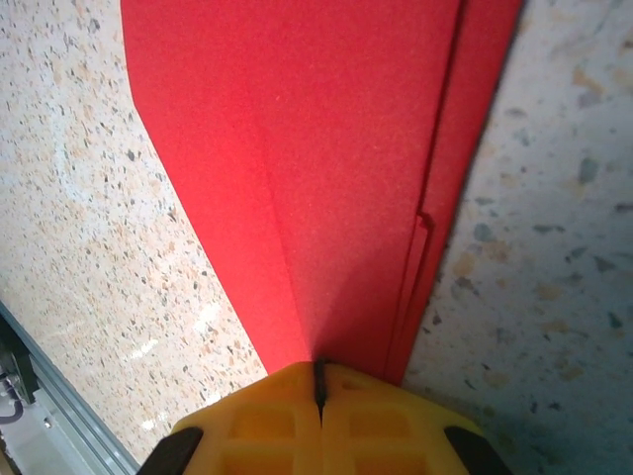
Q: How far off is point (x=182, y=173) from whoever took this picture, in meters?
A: 0.103
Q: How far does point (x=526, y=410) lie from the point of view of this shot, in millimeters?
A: 64
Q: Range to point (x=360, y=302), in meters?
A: 0.077
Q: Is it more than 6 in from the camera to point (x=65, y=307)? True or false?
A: true
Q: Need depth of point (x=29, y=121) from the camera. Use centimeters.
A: 16.3
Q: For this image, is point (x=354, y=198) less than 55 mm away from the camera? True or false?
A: false
